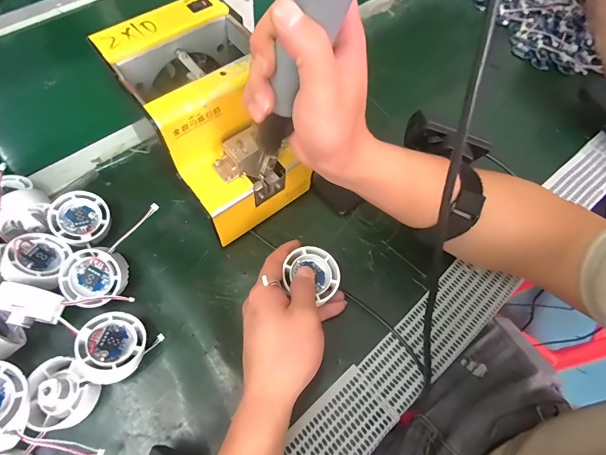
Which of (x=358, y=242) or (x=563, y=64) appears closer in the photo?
(x=358, y=242)

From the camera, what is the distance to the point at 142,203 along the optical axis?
36.1 centimetres

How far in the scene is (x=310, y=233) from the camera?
371 mm

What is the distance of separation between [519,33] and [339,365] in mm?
586

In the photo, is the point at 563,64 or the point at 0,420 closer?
the point at 0,420

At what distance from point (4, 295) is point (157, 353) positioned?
0.136 meters

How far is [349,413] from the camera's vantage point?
29.7cm

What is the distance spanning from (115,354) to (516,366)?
50.5 centimetres

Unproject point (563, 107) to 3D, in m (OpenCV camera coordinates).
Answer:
(0.374, -0.174, 0.498)

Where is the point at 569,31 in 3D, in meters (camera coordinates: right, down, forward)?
(0.413, -0.306, 0.536)

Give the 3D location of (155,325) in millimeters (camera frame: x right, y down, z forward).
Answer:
(-142, 93, 310)

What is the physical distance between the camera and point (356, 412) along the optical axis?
0.978 feet

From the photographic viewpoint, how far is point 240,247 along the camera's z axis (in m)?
0.354

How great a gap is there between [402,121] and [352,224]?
0.176m

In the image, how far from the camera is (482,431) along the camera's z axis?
423 millimetres

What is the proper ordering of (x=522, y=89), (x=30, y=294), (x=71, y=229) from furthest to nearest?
(x=522, y=89) > (x=71, y=229) > (x=30, y=294)

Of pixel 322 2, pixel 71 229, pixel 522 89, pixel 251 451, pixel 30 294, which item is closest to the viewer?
pixel 322 2

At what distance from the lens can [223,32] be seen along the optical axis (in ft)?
1.027

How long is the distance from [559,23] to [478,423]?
60.5cm

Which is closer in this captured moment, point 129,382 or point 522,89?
point 129,382

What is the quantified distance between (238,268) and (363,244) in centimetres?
13.7

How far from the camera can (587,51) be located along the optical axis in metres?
0.529

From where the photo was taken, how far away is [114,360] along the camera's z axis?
271 millimetres
